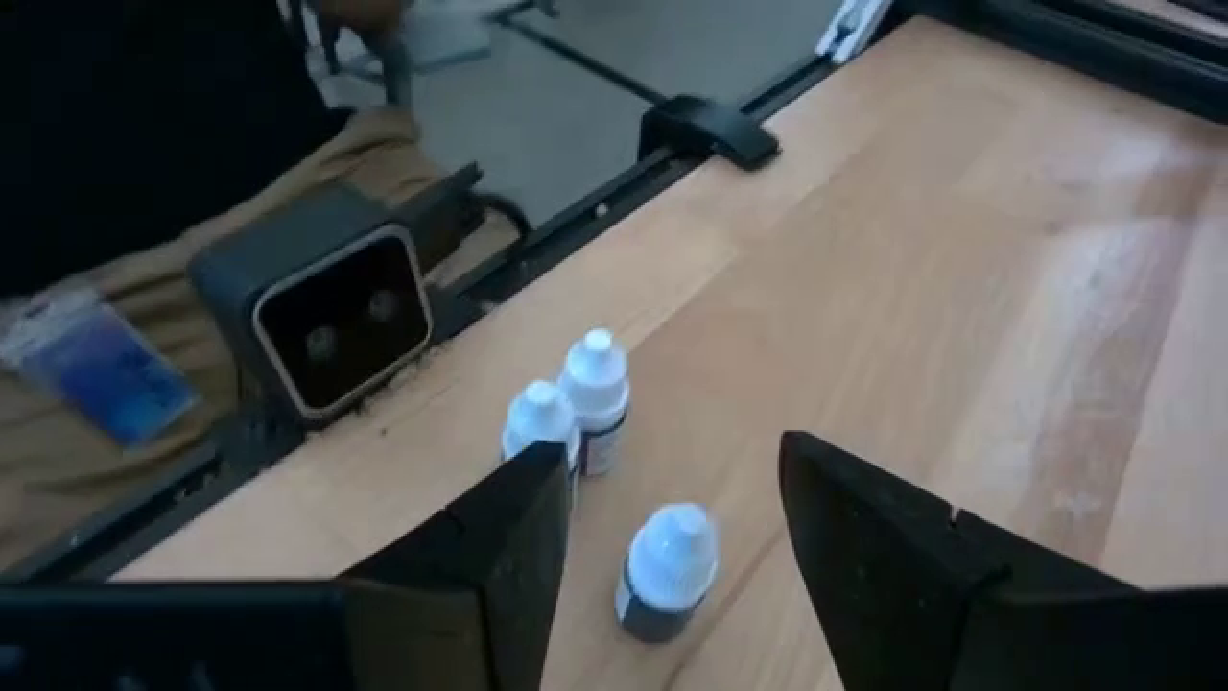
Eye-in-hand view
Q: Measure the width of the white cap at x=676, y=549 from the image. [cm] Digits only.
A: 1.8
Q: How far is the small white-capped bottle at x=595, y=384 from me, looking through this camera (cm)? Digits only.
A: 14.1
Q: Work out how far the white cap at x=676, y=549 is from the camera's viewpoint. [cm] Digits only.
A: 11.8
